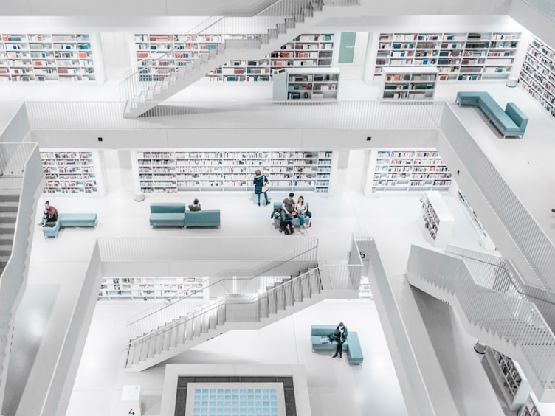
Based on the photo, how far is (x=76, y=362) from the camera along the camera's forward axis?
11.4 meters

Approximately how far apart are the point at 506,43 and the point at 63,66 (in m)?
12.3

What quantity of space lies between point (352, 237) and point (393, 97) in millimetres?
4003

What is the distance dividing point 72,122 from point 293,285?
670cm

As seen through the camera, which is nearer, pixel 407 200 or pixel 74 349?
pixel 74 349

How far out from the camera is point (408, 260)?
12700 millimetres

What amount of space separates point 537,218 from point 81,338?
9579 mm

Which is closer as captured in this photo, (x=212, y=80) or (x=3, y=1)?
(x=3, y=1)

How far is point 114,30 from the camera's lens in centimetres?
1441

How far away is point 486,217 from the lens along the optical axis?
1152cm

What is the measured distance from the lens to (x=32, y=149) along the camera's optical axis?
11.1m

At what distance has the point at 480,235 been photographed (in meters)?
14.6

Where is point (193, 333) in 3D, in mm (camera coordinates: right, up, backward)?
(-2093, -3140, -13844)

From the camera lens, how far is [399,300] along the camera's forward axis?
12.4 meters

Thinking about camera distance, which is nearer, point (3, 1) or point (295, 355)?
point (3, 1)

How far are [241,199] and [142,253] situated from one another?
3620mm

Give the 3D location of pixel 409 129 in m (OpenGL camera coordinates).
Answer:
(3.26, 1.95, -14.11)

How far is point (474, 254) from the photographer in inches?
470

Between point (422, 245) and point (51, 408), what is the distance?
935 centimetres

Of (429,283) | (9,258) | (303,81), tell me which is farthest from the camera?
(303,81)

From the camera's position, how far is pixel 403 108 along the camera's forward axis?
14.4m

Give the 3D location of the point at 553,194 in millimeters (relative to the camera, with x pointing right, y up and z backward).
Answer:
(5513, 273, -11546)

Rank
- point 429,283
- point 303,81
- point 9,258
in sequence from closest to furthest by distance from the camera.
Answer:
1. point 9,258
2. point 429,283
3. point 303,81
